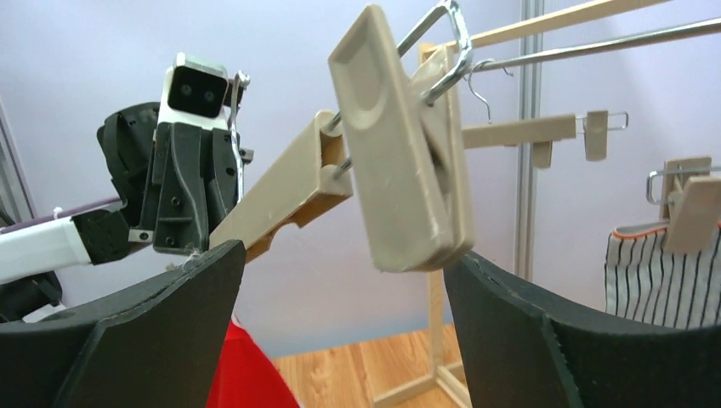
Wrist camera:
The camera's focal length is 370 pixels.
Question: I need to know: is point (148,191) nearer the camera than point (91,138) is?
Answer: yes

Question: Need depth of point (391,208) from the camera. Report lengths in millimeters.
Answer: 74

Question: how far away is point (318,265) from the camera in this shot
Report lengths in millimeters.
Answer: 807

